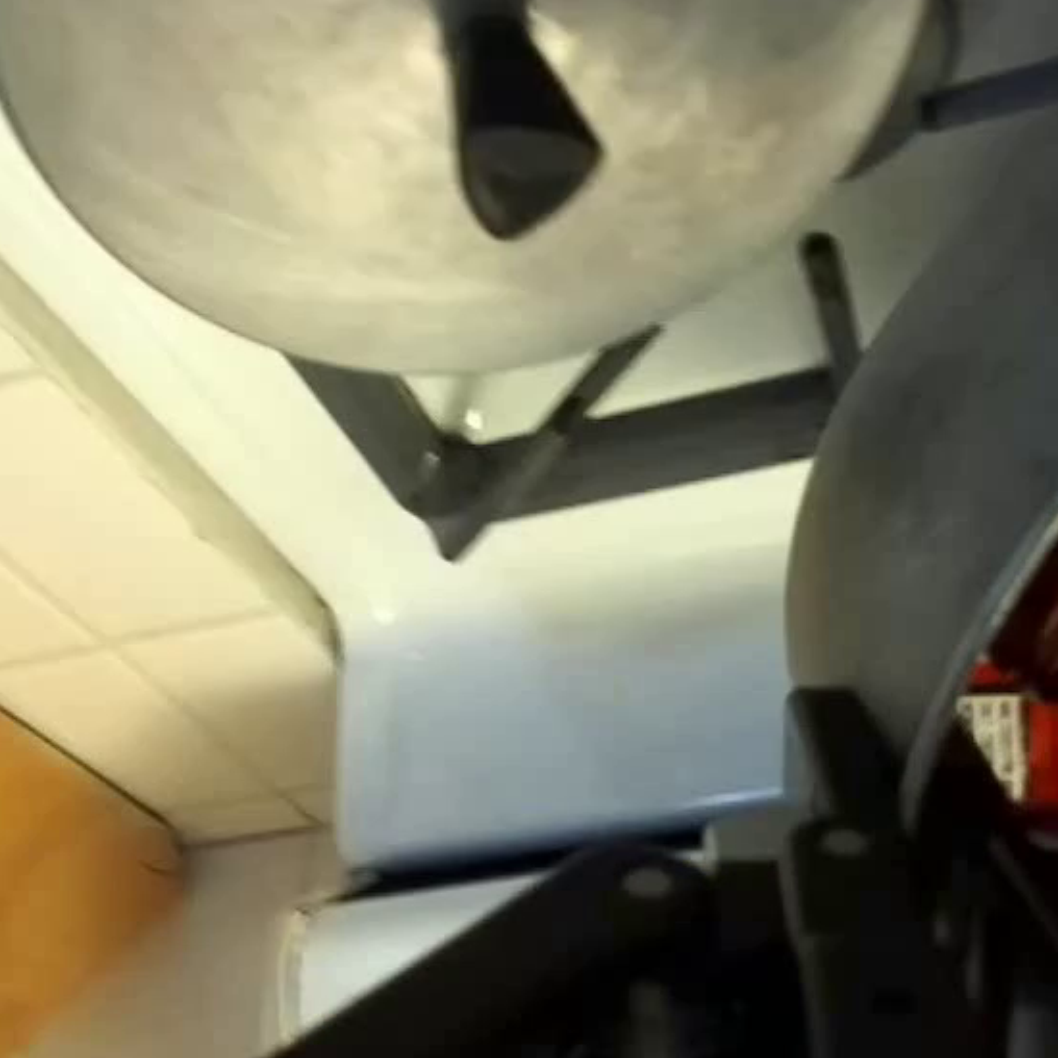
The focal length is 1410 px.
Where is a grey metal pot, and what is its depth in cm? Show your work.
Position in the image: (422, 168)
Edges: (24, 139), (866, 139)
Apparent span = 866 - 24 = 842 px
Physical span ≈ 13.7 cm
Distance from the camera = focal length × physical span / apparent span = 1410 × 13.7 / 842 = 22.9 cm
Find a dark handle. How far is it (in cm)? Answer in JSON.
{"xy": [531, 152], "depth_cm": 20.2}
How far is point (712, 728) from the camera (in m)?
0.40
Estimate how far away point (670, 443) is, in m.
0.38
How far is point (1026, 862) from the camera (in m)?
0.12
